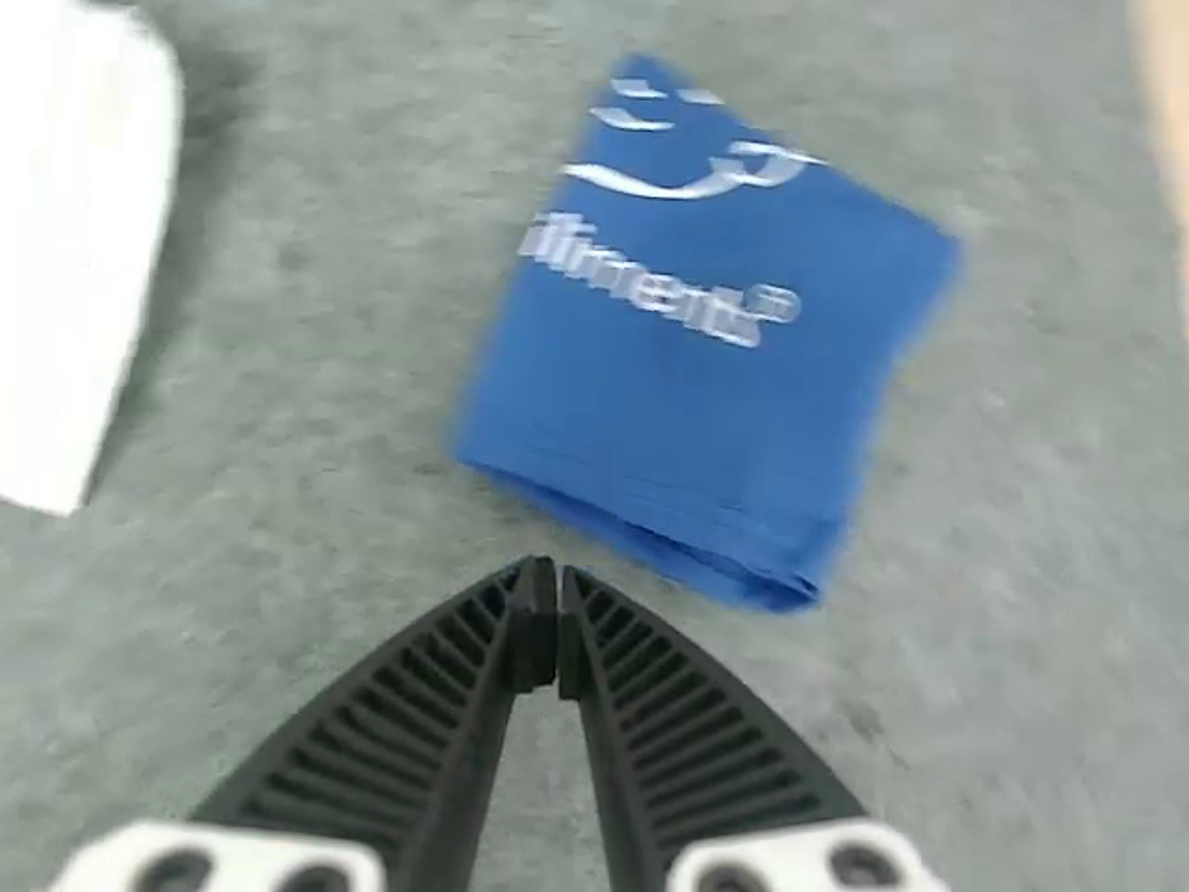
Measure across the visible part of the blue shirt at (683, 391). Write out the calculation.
True span ≈ 15.2 cm
Edges: (608, 540), (803, 154)
Span in pixels = √((803 − 608)² + (540 − 154)²) = 432 px
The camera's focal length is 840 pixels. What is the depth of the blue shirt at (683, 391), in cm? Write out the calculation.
Depth = focal length × true span / span in pixels = 840 × 15.2 / 432 = 29.6 cm
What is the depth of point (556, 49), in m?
0.305
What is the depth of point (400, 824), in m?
0.081
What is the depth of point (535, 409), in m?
0.265
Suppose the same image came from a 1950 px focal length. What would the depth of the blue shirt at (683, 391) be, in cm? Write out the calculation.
Depth = focal length × true span / span in pixels = 1950 × 15.2 / 432 = 68.6 cm
